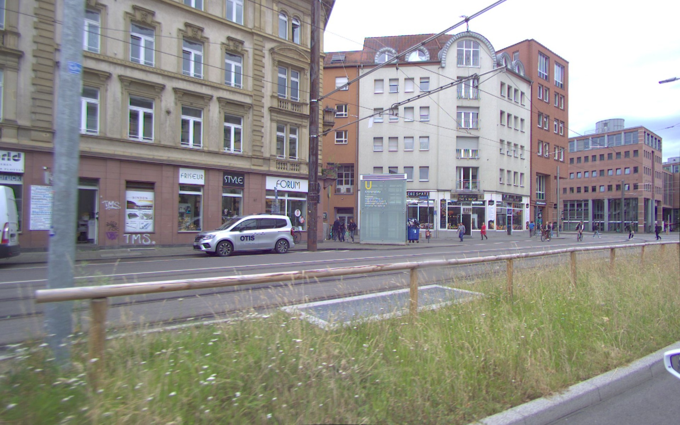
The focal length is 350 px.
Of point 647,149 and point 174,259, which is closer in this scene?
point 174,259

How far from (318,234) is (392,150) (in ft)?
54.4

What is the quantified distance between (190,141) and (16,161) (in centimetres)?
697

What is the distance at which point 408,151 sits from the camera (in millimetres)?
35749

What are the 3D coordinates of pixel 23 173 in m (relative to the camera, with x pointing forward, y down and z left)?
(14.35, -1.67, 13.13)

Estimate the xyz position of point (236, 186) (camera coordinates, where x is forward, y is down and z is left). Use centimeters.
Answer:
(1995, -158, 609)

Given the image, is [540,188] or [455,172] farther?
[540,188]

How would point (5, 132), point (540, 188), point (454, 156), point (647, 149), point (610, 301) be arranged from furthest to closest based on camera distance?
point (647, 149)
point (540, 188)
point (454, 156)
point (5, 132)
point (610, 301)

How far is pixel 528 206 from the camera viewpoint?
4087cm

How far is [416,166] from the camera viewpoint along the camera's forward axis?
35584 mm

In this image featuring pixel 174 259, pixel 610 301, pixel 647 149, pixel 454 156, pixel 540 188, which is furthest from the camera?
pixel 647 149

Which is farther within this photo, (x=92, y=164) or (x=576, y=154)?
(x=576, y=154)

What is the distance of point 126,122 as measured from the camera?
16800 mm

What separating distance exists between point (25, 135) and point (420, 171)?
30381 millimetres

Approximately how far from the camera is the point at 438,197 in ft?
115

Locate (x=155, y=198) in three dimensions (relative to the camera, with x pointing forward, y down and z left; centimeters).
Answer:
(1727, -80, 928)

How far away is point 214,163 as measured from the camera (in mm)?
18825

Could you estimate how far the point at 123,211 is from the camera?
54.4 ft

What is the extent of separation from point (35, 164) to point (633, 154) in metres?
89.9

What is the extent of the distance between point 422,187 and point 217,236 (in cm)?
2506

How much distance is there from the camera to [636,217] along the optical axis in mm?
68622

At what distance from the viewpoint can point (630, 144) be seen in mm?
69487

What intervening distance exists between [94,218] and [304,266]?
12.1 m
